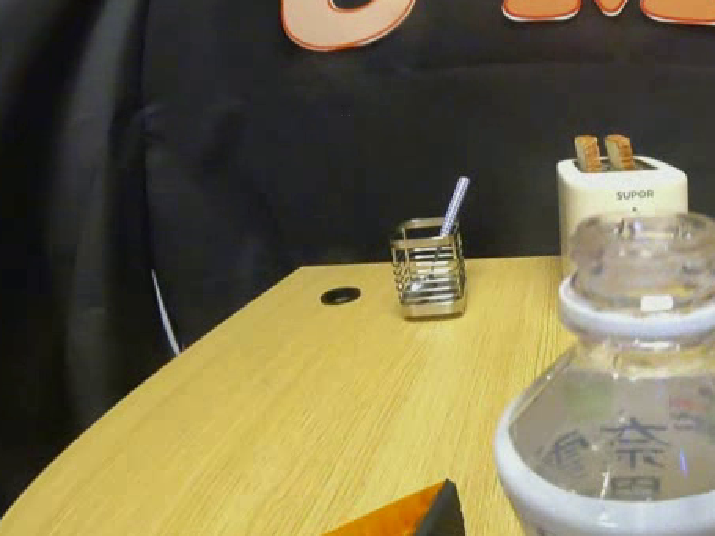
Tell me the distance from the viewpoint to the bottle at pixel (643,477). Measure in centimeters. Just the number. 7.6
How far apart are the counter at pixel (313,429) and the toaster at pixel (621,197) in real space, point to point? Measure in centimeters. Just the number. 34.3
Give me the range from the camera to the toaster at pixel (621,197). Measure in centimeters. Just the number. 39.9
Pixel (351,104) from the bottle at pixel (643,477), distance? Measure in centimeters. Just the number. 77.0
Compared with the counter at pixel (313,429), is pixel (223,352) closer to the camera? Return a boolean. False
Depth-wise, which is further back, pixel (315,184) or pixel (489,13)? pixel (315,184)
